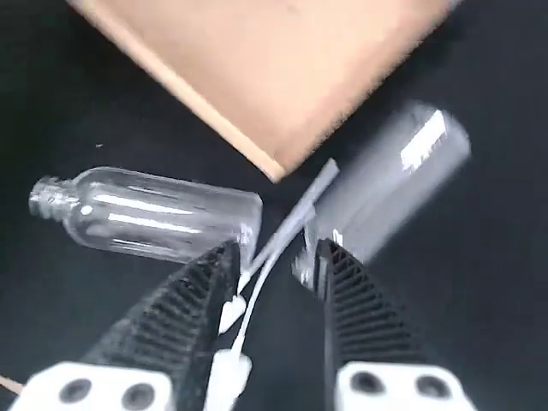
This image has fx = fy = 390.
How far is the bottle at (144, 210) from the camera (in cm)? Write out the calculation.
True span ≈ 4.0 cm
Edge pixels: (137, 254), (151, 175)
Apparent span = √((151 - 137)² + (254 - 175)²) = 80 px
Depth = focal length × true span / apparent span = 390 × 4.0 / 80 = 19.5 cm
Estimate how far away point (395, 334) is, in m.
0.09
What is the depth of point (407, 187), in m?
0.20
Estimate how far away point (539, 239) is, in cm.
24.5
